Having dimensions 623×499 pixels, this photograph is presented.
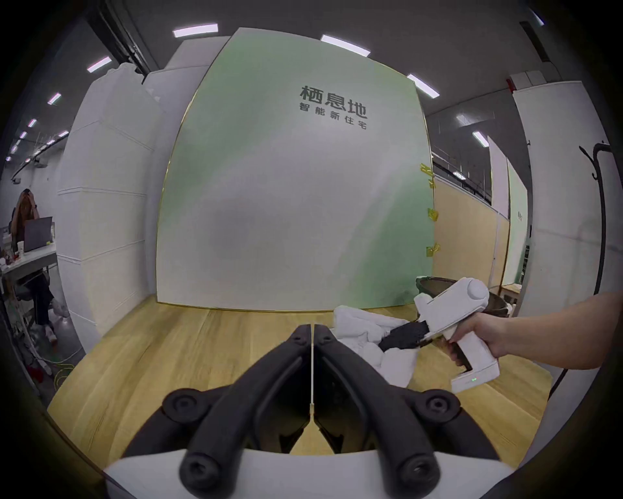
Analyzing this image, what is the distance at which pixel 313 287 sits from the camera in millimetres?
594

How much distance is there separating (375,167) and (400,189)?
137 millimetres

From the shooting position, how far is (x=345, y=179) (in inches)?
23.13

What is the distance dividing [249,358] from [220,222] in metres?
0.380

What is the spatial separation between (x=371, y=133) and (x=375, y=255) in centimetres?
47.5

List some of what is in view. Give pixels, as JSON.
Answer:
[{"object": "white garment", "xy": [364, 326]}, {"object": "desk", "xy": [35, 253]}, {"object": "black coat stand", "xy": [604, 209]}]

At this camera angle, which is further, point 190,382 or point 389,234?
point 389,234

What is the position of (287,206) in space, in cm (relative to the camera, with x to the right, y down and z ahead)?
(-7.5, -13.2, 54.6)

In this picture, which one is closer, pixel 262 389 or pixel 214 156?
pixel 262 389

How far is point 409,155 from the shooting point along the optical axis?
2.140 ft

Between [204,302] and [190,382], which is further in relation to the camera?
[204,302]

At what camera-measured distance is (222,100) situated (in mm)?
457

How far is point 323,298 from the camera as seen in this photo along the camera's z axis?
61.1cm

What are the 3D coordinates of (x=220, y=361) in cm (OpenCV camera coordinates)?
(-17.7, 21.7, 28.9)

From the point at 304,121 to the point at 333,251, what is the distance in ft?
1.524

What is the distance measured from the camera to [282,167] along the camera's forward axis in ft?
1.745

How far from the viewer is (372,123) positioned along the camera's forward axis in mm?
599

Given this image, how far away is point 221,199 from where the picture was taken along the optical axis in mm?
496
